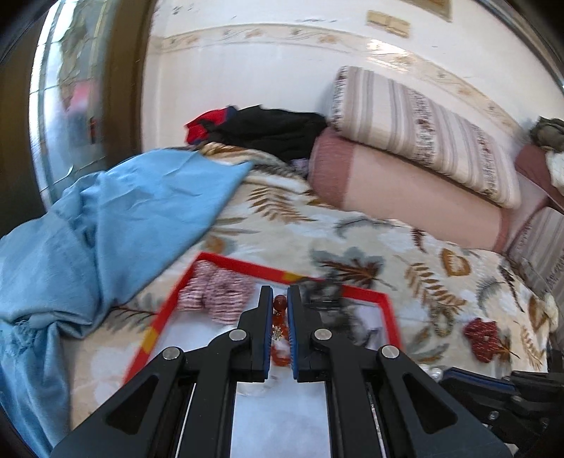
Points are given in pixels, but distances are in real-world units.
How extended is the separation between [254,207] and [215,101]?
0.654m

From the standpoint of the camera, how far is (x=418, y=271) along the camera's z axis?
373mm

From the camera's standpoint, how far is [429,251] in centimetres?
44.3

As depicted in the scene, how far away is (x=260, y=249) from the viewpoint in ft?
1.141

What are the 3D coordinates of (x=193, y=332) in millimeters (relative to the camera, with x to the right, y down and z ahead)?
(-92, 102, 200)

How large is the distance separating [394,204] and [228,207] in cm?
44.6

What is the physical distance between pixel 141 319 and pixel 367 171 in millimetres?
587

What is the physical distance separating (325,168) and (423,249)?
1.111 ft

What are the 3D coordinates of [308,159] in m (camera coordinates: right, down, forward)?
(0.087, -0.233, 0.630)

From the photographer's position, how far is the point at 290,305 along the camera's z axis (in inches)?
3.99

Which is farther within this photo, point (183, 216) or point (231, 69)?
point (231, 69)

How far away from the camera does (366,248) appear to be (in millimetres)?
409

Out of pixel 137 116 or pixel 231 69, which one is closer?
pixel 231 69

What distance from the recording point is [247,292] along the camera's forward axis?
23.5 centimetres

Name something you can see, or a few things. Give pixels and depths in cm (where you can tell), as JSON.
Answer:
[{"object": "red-and-white striped scrunchie", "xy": [215, 294], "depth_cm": 21.3}, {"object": "red dotted scrunchie", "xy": [485, 338]}, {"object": "red bead bracelet", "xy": [279, 319]}, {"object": "blue cloth", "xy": [106, 229], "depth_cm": 24.9}, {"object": "red-rimmed white tray", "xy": [245, 266], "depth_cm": 27.1}]

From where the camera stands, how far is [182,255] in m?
0.298

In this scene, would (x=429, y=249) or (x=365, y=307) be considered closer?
(x=365, y=307)

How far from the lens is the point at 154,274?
0.822 ft
